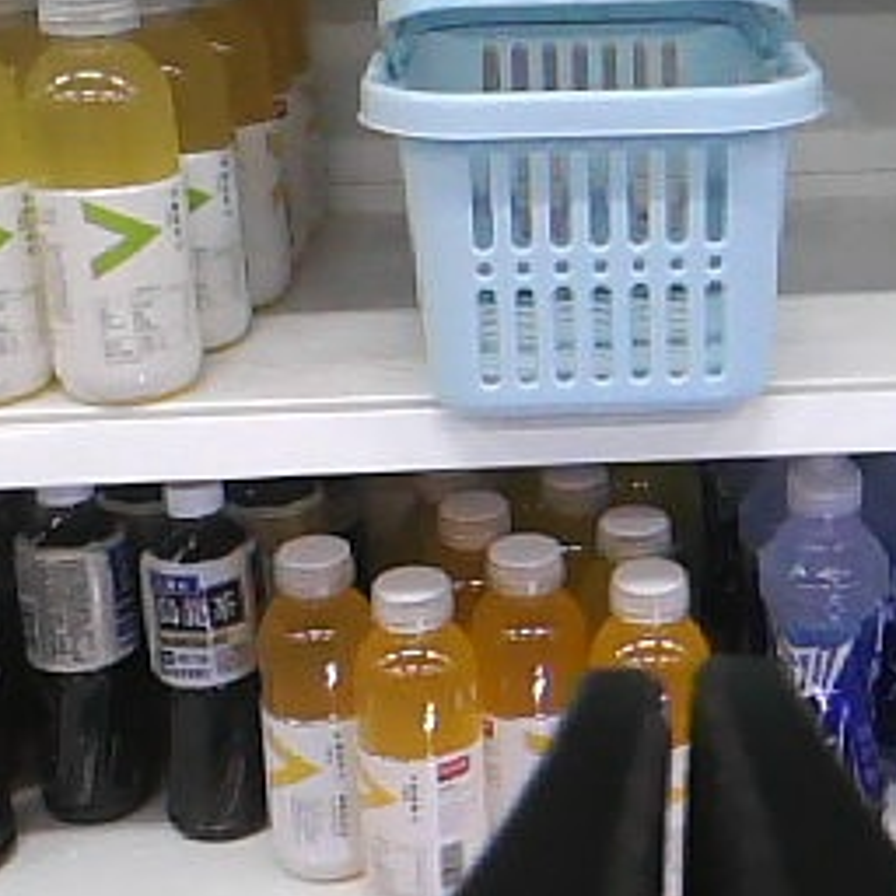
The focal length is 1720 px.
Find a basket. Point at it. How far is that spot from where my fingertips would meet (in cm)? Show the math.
Where the fingertips would meet: pixel (680, 782), depth ≈ 12.0 cm
Basket: pixel (593, 124), depth ≈ 70.1 cm
Ahead = object depth - fingertip depth = 70.1 - 12.0 = 58.1 cm
Right of the fingertips ≈ -3.4 cm
Down from the fingertips ≈ -12.3 cm
Distance = sqrt(ahead^2 + right^2 + down^2) = sqrt(58.1^2 + (-3.4)^2 + (-12.3)^2) = 59.5 cm
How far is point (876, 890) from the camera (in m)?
0.087
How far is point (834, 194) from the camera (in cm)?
112.9
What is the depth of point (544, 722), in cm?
89.6
